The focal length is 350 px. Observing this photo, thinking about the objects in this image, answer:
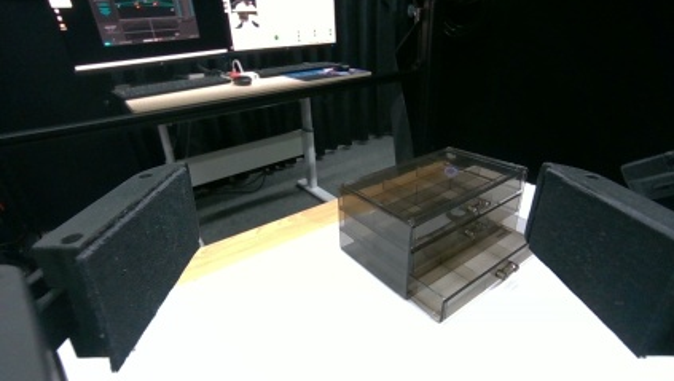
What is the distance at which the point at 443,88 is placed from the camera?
1.357 m

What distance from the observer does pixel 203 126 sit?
2098 mm

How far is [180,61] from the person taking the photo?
1490 mm

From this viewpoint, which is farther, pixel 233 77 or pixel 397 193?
pixel 233 77

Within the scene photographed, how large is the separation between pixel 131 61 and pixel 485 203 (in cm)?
148.0

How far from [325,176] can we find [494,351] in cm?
205.2

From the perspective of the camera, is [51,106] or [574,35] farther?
[51,106]

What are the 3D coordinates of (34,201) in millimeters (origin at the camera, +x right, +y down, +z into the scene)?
(-1480, 55, 1681)

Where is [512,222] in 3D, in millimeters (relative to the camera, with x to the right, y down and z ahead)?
(260, 47, 511)

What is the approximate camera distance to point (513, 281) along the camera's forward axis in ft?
1.387

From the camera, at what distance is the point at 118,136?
5.520 ft

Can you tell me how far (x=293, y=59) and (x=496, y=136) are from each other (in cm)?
147.3

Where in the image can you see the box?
(434, 227)

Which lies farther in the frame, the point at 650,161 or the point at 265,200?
the point at 265,200

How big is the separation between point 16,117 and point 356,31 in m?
2.024

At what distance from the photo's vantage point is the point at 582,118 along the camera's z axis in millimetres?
886

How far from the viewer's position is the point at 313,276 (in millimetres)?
449

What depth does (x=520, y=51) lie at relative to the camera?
1018mm
